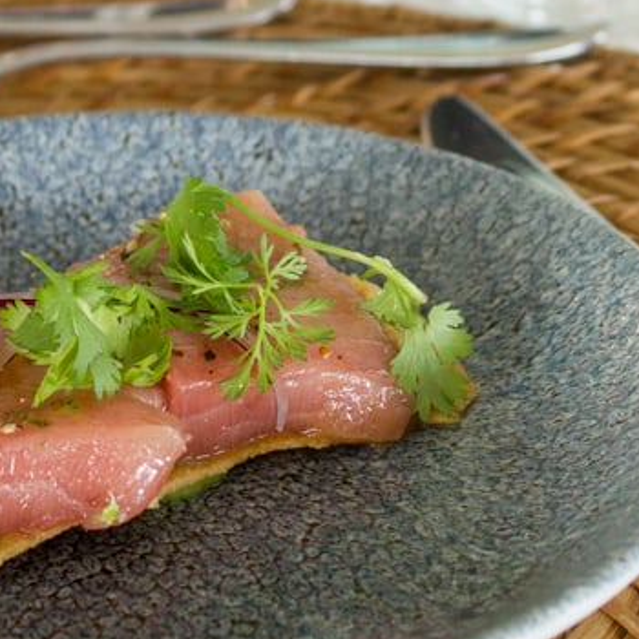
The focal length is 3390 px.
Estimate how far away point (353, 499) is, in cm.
52.7
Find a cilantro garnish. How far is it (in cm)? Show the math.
Location: (223, 309)
Endpoints: (8, 305), (464, 327)
Apparent size = √((464 − 8)² + (327 − 305)²) = 457 px
True size ≈ 7.3 cm
Distance from the camera = focal length × true size / apparent size = 3390 × 7.3 / 457 = 54.2 cm
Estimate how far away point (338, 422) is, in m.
0.53
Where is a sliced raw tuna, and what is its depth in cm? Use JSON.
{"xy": [8, 440], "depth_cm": 51.1}
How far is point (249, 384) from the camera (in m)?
0.53
